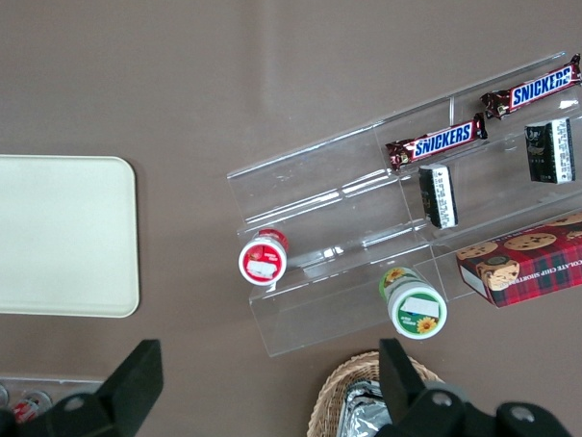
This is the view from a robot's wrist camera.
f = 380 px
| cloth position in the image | cloth not visible |
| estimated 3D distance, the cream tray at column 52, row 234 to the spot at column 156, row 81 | 297 mm |
